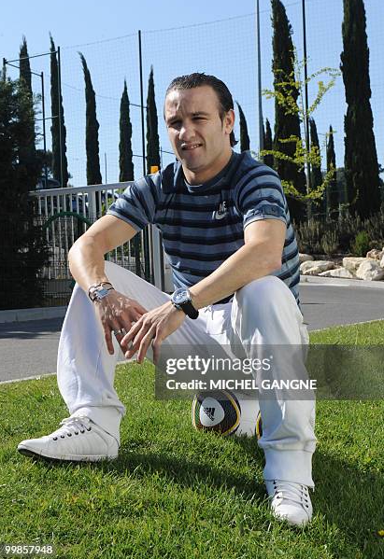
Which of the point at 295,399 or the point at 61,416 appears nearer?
the point at 295,399

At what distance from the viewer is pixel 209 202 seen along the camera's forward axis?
3.07 m

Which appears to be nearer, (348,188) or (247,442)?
(247,442)

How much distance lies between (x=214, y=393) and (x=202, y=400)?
109 millimetres

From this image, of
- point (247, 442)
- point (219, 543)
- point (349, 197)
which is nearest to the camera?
point (219, 543)

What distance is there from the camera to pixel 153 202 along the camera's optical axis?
324 centimetres

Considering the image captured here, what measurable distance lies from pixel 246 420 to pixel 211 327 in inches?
21.8

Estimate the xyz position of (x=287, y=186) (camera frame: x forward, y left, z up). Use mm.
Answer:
(23468, -3150, 3089)

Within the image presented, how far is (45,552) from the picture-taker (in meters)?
2.13

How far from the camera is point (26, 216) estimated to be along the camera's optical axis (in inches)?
508

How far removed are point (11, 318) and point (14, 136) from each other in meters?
3.39

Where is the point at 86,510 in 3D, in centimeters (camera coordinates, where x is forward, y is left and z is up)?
(245, 36, -80)

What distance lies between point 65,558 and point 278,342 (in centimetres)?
99

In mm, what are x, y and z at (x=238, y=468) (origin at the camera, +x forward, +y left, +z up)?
(2916, -192, -774)

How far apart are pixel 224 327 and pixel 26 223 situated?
10.5 m

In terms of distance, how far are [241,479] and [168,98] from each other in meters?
1.62

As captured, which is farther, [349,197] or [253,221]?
[349,197]

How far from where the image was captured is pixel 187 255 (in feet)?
10.3

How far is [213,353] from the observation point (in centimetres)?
315

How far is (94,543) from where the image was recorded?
2195 mm

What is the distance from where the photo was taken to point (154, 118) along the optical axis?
40.4 m

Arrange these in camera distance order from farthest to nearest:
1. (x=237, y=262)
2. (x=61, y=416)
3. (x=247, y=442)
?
(x=61, y=416), (x=247, y=442), (x=237, y=262)

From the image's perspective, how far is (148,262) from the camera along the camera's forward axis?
13.2 metres
